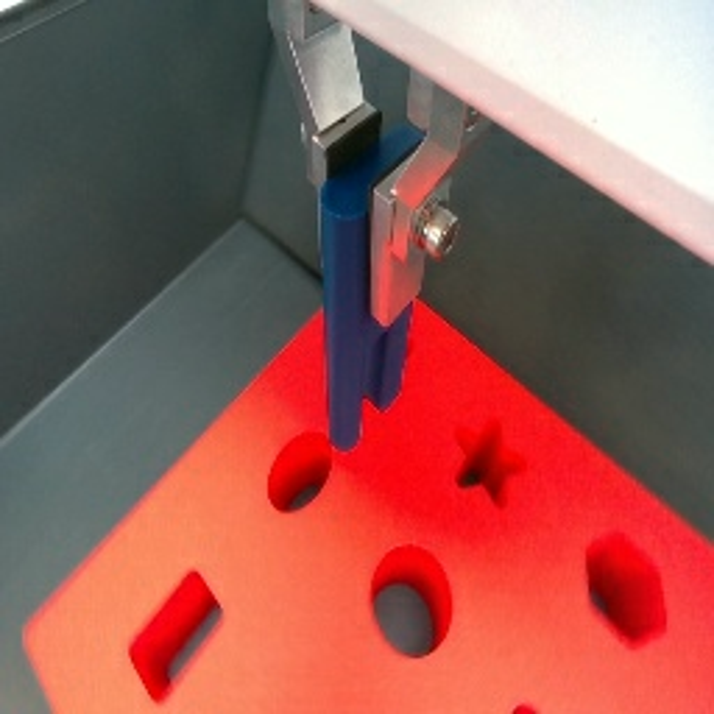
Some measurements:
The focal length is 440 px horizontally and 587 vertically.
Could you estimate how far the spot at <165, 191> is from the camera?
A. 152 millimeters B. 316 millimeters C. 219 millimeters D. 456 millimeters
B
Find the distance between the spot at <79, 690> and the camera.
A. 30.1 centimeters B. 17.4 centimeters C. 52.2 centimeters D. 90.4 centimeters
B
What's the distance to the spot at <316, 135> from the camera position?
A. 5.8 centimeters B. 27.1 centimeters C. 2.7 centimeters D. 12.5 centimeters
D
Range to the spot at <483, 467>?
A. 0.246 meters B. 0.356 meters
A
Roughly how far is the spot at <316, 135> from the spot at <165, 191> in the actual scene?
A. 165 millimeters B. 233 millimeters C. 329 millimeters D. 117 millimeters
B
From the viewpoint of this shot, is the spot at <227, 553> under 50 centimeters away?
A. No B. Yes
B
